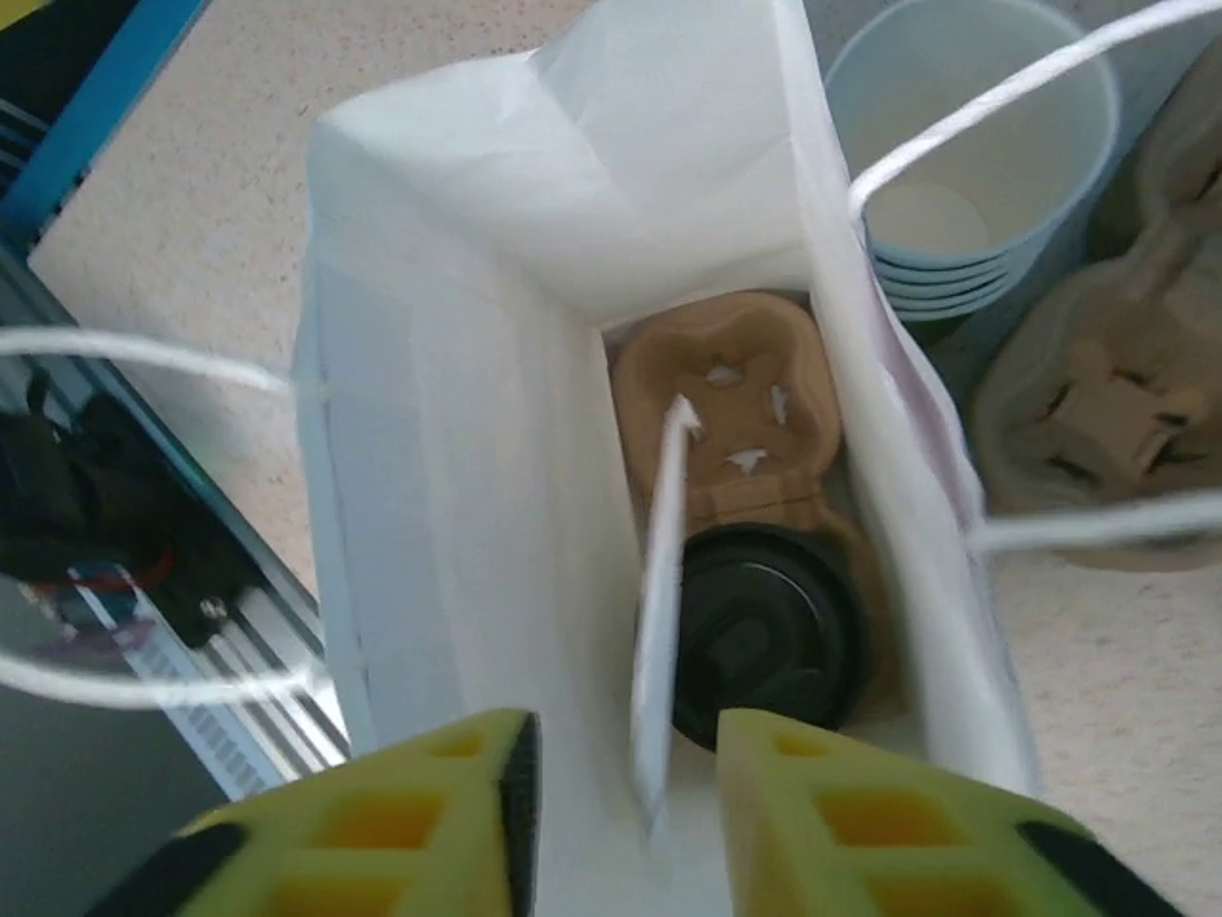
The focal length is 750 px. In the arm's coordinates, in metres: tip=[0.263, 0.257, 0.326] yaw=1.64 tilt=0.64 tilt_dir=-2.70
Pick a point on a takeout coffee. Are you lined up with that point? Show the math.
Takeout coffee: pixel (774, 633)
Spot straight below the gripper: (756, 623)
Gap right in the image ~ 0.007 m
Gap up in the image ~ -0.003 m
Image right, in the arm's axes = (cos(yaw), sin(yaw)) = (cos(1.64), sin(1.64)) = (-0.069, 0.998)
Image up, in the arm's axes = (-sin(yaw), cos(yaw)) = (-0.998, -0.069)
Move = gap right * image right + gap up * image up = 0.007 * (-0.069, 0.998) + (-0.003) * (-0.998, -0.069) = (0.003, 0.007) m
New position = tip + move = (0.263, 0.257) + (0.003, 0.007) = (0.266, 0.264) m
Length of the move = sqrt(0.003**2 + 0.007**2) = 0.008 m
Lined up (within 0.02 m)? 0.008 < 0.02, so yes
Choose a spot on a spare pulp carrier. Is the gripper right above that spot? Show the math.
Spare pulp carrier: pixel (1108, 402)
Spot straight below the gripper: (756, 623)
Gap right in the image ~ 0.143 m
Gap up in the image ~ 0.086 m
Image right, in the arm's axes = (cos(yaw), sin(yaw)) = (cos(1.64), sin(1.64)) = (-0.069, 0.998)
Image up, in the arm's axes = (-sin(yaw), cos(yaw)) = (-0.998, -0.069)
Move = gap right * image right + gap up * image up = 0.143 * (-0.069, 0.998) + 0.086 * (-0.998, -0.069) = (-0.096, 0.137) m
New position = tip + move = (0.263, 0.257) + (-0.096, 0.137) = (0.167, 0.394) m
Length of the move = sqrt((-0.096)**2 + 0.137**2) = 0.167 m
Lined up (within 0.02 m)? 0.167 >= 0.02, so no
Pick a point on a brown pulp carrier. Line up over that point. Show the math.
Brown pulp carrier: pixel (722, 392)
Spot straight below the gripper: (756, 623)
Gap right in the image ~ -0.024 m
Gap up in the image ~ 0.115 m
Image right, in the arm's axes = (cos(yaw), sin(yaw)) = (cos(1.64), sin(1.64)) = (-0.069, 0.998)
Image up, in the arm's axes = (-sin(yaw), cos(yaw)) = (-0.998, -0.069)
Move = gap right * image right + gap up * image up = -0.024 * (-0.069, 0.998) + 0.115 * (-0.998, -0.069) = (-0.113, -0.032) m
New position = tip + move = (0.263, 0.257) + (-0.113, -0.032) = (0.150, 0.225) m
Length of the move = sqrt((-0.113)**2 + (-0.032)**2) = 0.117 m
Already lined up (within 0.02 m)? 0.117 >= 0.02, so no
